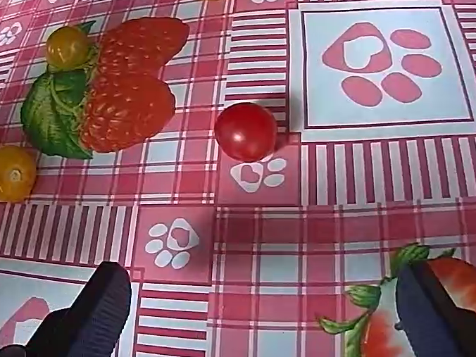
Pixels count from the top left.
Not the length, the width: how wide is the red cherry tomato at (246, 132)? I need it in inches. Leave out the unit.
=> 0.9
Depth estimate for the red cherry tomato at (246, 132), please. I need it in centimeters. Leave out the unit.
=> 14.4
